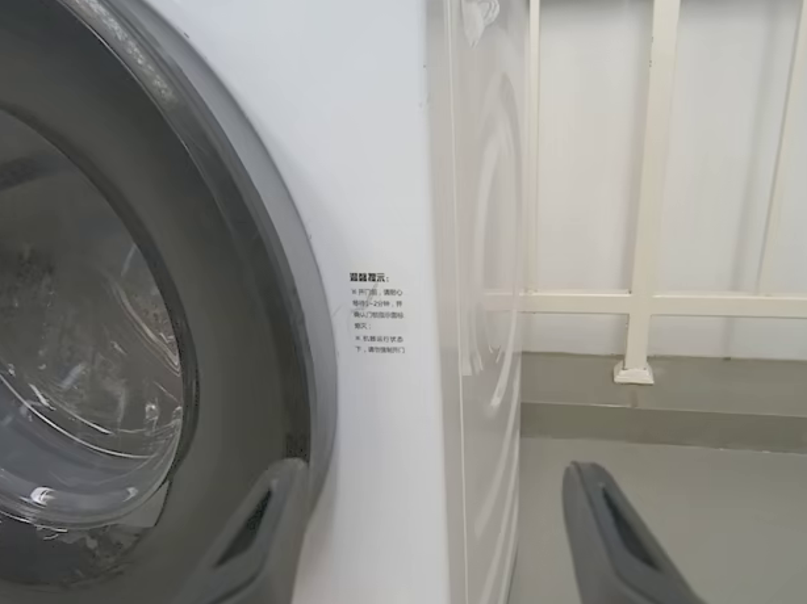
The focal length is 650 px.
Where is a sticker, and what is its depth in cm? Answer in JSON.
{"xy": [377, 294], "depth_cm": 34.9}
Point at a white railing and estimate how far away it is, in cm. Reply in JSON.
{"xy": [640, 305], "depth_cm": 110.6}
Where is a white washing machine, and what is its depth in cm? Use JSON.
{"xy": [84, 147], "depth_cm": 33.6}
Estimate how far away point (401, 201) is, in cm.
32.7
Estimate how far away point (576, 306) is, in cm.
113.0
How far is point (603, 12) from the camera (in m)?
1.020
